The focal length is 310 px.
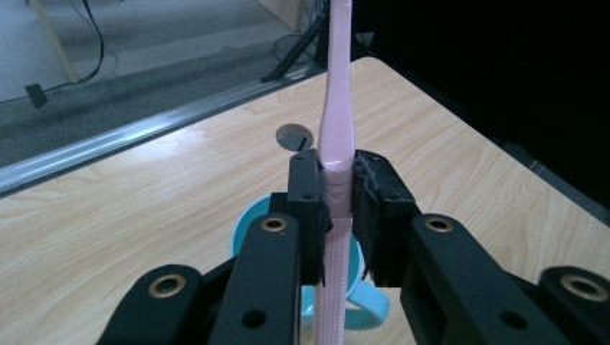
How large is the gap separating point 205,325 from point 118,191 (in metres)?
0.308

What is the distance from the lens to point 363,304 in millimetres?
202

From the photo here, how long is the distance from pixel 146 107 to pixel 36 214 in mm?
1110

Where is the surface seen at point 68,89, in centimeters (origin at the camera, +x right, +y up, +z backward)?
(-96.2, 33.7, -125.6)

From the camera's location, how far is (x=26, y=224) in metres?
0.281

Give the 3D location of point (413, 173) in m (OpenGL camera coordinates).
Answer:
(0.140, -0.001, -0.404)

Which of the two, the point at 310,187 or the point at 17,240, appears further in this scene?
the point at 17,240

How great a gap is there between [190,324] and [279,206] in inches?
1.51

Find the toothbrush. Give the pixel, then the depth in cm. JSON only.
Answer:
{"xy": [335, 130], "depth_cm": 9.5}

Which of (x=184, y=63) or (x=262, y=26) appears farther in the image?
(x=262, y=26)

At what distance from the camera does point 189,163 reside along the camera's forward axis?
35.3 cm

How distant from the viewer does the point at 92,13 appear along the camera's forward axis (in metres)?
1.590

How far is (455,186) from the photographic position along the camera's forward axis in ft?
1.322

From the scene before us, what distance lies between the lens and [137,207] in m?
0.310

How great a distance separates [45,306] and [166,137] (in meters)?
0.199

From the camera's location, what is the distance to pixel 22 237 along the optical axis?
274 millimetres

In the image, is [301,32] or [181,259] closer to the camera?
[181,259]

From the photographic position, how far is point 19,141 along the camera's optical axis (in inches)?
42.20
